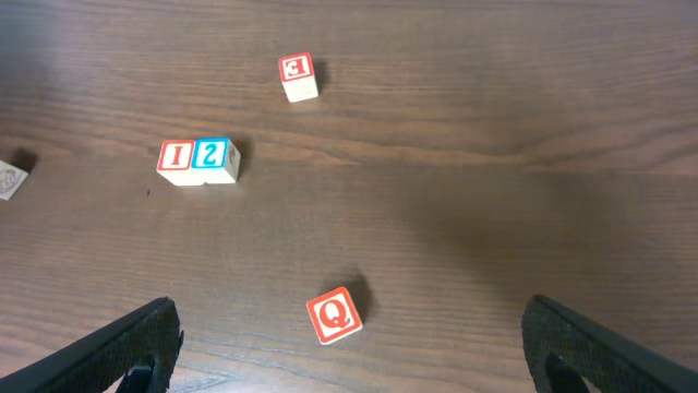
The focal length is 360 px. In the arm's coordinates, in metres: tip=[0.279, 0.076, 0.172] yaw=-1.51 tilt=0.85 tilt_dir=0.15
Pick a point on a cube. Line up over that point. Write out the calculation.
Cube: at (297, 70)
Where the gripper would land: (370, 343)
Gap right in the picture: about -0.061 m
Gap up in the picture: about 0.231 m
Picture right, in the arm's axes = (cos(yaw), sin(yaw)) = (cos(-1.51), sin(-1.51)) = (0.061, -0.998)
Picture up, in the arm's axes = (-sin(yaw), cos(yaw)) = (0.998, 0.061)
Move = gap right * picture right + gap up * picture up = -0.061 * (0.061, -0.998) + 0.231 * (0.998, 0.061) = (0.227, 0.075) m
Goal = tip + move = (0.279, 0.076) + (0.227, 0.075) = (0.506, 0.151) m
Distance to move = sqrt(0.227^2 + 0.075^2) = 0.239 m
Lined up to begin with (within 0.02 m)? 0.239 >= 0.02, so no
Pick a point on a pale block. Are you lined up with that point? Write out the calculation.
Pale block: at (176, 170)
Where the gripper would land: (370, 343)
Gap right in the picture: about -0.159 m
Gap up in the picture: about 0.132 m
Picture right, in the arm's axes = (cos(yaw), sin(yaw)) = (cos(-1.51), sin(-1.51)) = (0.061, -0.998)
Picture up, in the arm's axes = (-sin(yaw), cos(yaw)) = (0.998, 0.061)
Move = gap right * picture right + gap up * picture up = -0.159 * (0.061, -0.998) + 0.132 * (0.998, 0.061) = (0.122, 0.167) m
Goal = tip + move = (0.279, 0.076) + (0.122, 0.167) = (0.401, 0.243) m
Distance to move = sqrt(0.122^2 + 0.167^2) = 0.207 m
Lined up (within 0.02 m)? 0.207 >= 0.02, so no
